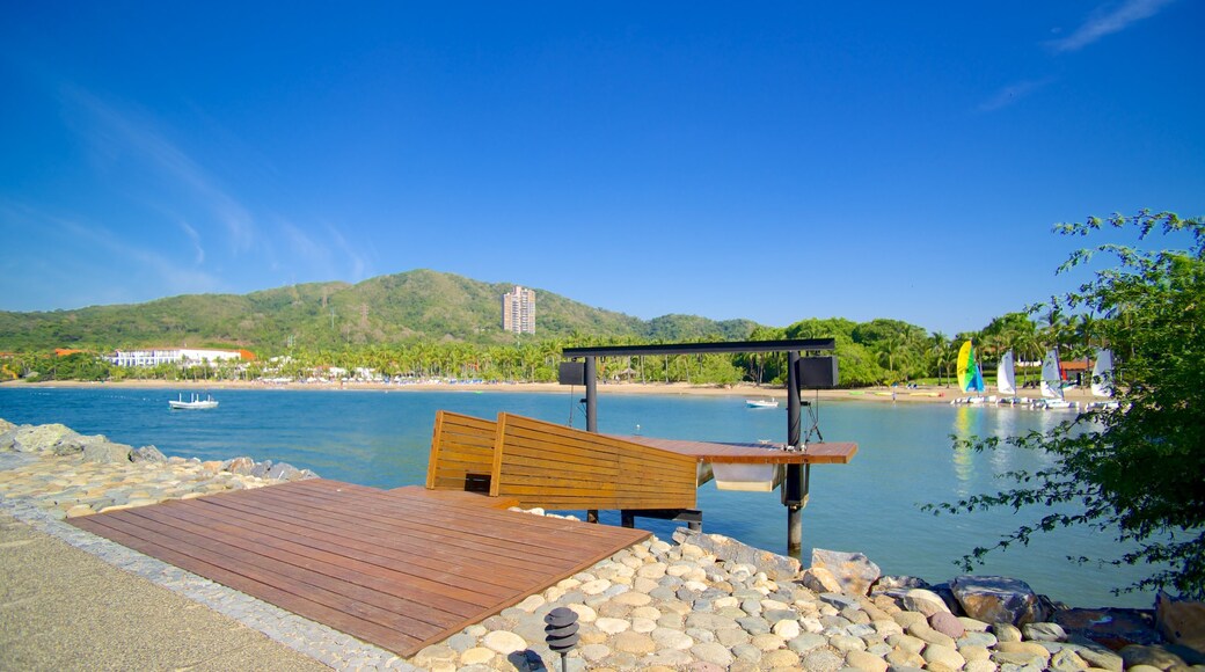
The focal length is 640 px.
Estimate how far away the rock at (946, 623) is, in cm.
432.4
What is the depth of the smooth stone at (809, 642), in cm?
399.4
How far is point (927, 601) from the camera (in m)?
4.63
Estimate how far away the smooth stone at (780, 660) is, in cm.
373.9
